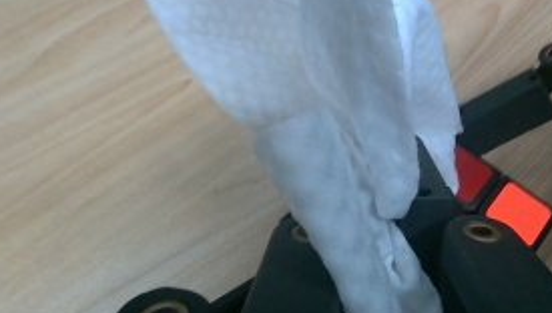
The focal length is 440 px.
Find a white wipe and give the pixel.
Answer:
(326,59)

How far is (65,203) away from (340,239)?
151 mm

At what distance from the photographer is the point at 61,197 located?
7.36 inches

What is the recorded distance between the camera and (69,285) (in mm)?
168

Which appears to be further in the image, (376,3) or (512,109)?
(512,109)

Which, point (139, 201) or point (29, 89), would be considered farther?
point (29, 89)

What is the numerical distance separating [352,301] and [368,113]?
33 mm

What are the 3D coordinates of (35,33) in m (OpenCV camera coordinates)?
(-0.121, -0.063, 0.236)

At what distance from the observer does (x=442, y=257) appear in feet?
0.235

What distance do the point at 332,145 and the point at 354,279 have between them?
0.83 inches

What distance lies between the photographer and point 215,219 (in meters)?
0.178

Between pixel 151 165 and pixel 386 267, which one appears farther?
pixel 151 165

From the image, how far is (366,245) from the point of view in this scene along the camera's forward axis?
6.9cm

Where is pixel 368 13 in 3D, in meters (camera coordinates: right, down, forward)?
(0.016, -0.025, 0.075)

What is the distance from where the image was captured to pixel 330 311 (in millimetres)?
60

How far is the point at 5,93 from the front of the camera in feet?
0.710

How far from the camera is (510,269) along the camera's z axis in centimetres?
6.1

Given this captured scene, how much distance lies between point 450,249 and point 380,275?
0.49 inches
